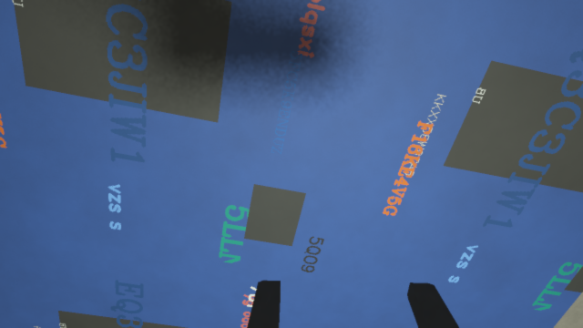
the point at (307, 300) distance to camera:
34.4 cm
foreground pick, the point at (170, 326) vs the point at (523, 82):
the point at (523, 82)
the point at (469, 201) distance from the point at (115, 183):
29.9 cm
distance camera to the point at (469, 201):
29.1 cm
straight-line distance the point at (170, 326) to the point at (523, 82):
39.2 cm
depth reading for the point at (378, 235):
30.7 cm
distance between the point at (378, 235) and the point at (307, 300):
10.3 cm
